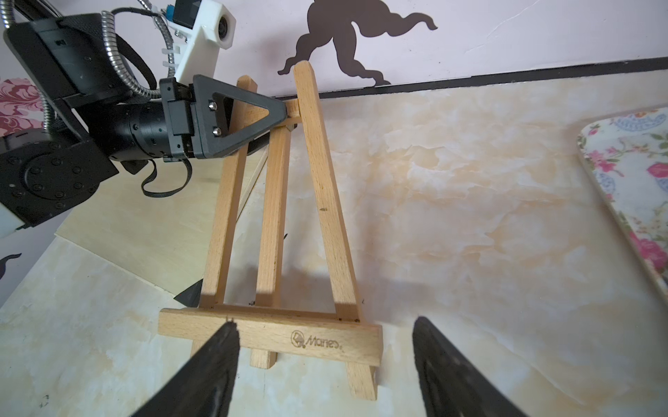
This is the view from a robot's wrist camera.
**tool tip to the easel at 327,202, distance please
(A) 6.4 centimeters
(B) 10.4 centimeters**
B

